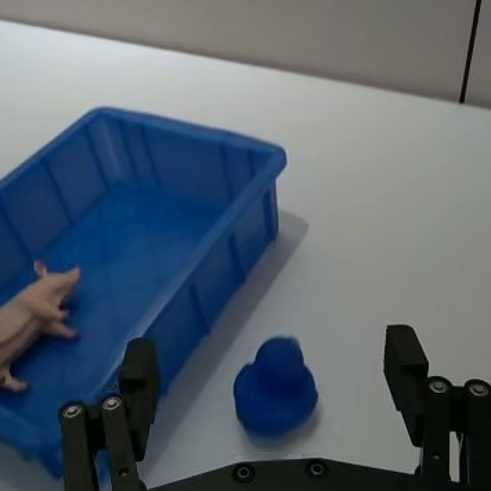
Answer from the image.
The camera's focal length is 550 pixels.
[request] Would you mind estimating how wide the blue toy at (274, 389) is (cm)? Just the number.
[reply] 4.5
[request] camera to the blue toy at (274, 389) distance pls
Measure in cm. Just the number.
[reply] 29.3
